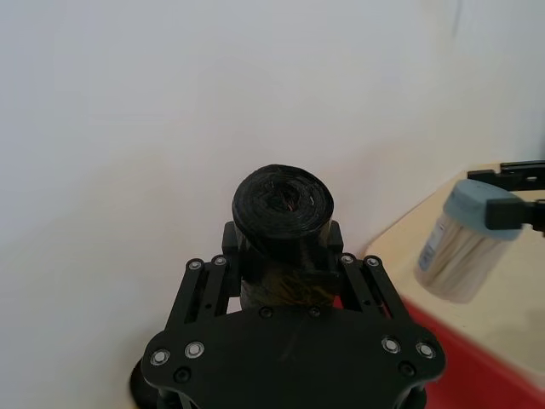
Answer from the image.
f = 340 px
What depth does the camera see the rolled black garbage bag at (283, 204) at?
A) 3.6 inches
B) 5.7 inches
B
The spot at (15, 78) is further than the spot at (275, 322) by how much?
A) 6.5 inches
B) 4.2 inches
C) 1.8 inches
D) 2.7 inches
D
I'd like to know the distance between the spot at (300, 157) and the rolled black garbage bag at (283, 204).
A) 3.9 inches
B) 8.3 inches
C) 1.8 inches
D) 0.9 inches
B
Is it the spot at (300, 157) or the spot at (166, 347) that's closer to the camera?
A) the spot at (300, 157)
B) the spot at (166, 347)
B
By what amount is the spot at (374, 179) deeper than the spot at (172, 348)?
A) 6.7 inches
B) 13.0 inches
B
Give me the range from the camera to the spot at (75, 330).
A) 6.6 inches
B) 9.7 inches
B
